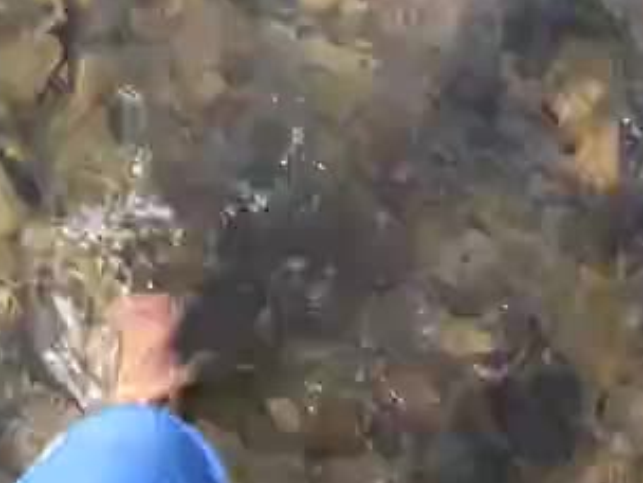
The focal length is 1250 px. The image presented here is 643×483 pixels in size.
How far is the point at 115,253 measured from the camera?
959 mm

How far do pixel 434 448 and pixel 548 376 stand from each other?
0.33ft

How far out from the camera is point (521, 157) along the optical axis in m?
0.93

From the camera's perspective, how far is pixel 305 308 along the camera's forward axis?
3.09 feet

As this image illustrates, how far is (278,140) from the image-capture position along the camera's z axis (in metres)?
0.95

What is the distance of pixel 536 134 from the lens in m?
0.93

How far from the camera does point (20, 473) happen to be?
97 cm

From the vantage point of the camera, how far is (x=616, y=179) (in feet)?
3.02

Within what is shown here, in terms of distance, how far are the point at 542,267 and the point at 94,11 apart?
15.4 inches

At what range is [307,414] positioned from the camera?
0.94 m

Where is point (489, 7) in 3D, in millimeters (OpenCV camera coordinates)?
(124, -172, 930)

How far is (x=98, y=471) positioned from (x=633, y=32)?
1.65 feet

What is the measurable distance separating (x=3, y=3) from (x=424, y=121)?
34 cm

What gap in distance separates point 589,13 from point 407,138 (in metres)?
0.16

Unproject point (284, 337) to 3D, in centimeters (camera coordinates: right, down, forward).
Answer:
(-3, 7, 94)

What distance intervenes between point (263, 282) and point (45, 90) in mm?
225

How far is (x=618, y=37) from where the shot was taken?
3.01ft

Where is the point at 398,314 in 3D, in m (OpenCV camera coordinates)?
(0.06, 0.05, 0.94)
